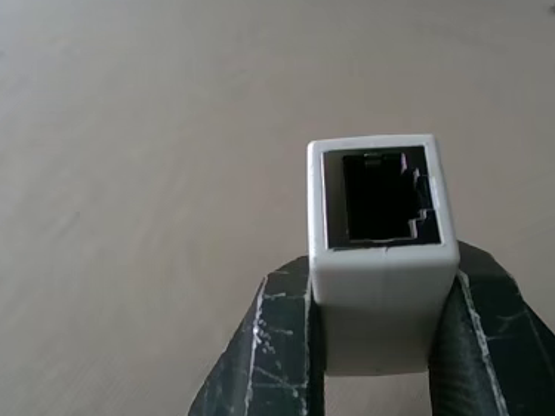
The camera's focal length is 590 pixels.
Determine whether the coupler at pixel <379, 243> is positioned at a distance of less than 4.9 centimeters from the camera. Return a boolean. False
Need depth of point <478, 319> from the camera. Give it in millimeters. About 69 millimeters
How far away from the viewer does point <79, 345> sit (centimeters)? About 12.1 centimeters
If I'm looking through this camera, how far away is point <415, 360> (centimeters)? About 8.6 centimeters
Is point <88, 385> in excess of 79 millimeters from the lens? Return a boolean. True
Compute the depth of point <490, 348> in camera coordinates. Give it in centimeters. About 6.4 centimeters
